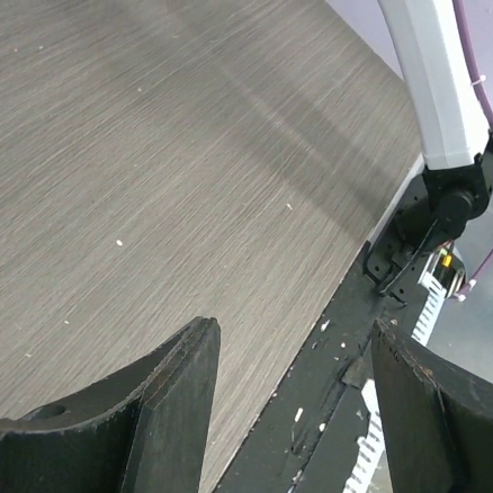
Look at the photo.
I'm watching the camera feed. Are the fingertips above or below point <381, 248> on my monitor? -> below
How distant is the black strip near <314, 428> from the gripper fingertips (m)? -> 0.292
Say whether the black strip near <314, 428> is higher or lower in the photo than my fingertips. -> lower
